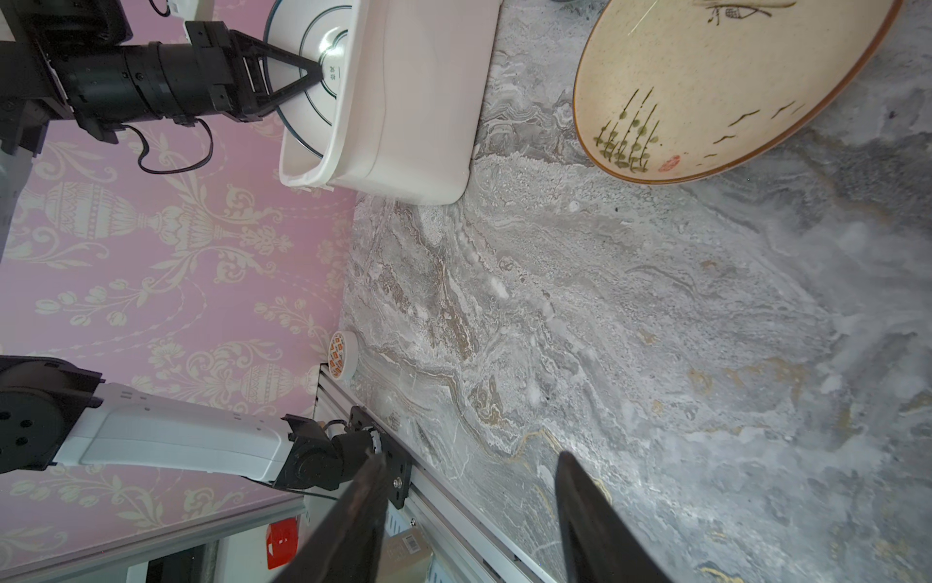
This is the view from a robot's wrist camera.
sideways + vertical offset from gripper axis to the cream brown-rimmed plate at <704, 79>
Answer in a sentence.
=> Move the gripper 0.170m right and 0.107m up.
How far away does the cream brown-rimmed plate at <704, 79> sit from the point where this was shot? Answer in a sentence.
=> The depth is 0.236m.
